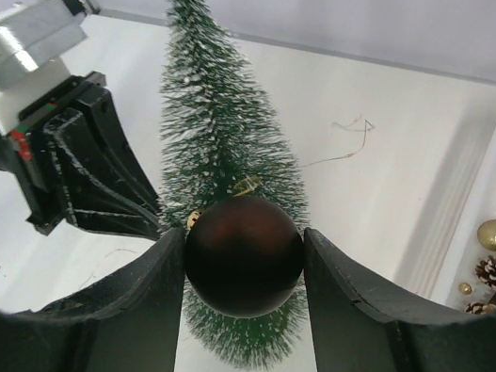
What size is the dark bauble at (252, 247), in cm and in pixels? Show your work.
Actual size ≈ 4.5 cm
Endpoints: (202, 299), (286, 214)
Size in pixels = √((286 - 202)² + (299 - 214)²) = 120 px
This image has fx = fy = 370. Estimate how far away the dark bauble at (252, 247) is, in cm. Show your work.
Depth = focal length · actual size / size in pixels = 370 · 4.5 / 120 = 13.9 cm
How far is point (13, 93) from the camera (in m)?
0.209
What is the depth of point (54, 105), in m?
0.230
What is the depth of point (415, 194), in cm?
50.0
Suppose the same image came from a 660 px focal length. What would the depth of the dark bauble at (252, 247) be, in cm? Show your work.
Depth = focal length · actual size / size in pixels = 660 · 4.5 / 120 = 24.8 cm
